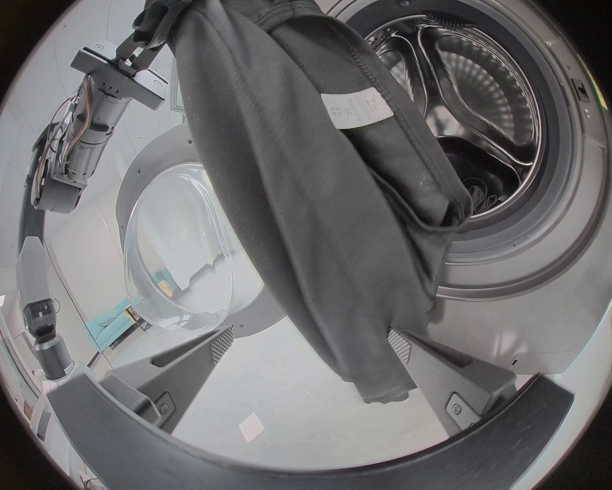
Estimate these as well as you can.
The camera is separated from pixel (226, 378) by 45.0 cm.
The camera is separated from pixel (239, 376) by 44.7 cm.
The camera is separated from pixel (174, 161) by 22.5 cm.
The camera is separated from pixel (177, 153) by 22.2 cm.
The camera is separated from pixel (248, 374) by 44.8 cm.
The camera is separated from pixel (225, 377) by 45.7 cm.
